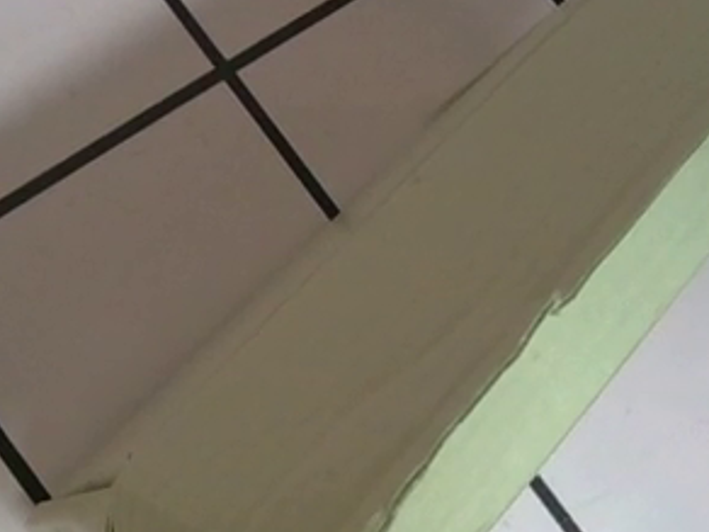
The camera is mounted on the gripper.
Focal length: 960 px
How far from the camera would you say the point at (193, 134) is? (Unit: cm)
Approximately 24.2 cm
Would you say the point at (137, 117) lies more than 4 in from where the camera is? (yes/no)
Yes
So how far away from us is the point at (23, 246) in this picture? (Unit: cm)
Approximately 22.0 cm
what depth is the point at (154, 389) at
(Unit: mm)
Approximately 222 mm
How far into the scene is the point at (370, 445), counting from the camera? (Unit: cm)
Approximately 9.8 cm
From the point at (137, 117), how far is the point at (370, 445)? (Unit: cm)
Approximately 16.1 cm
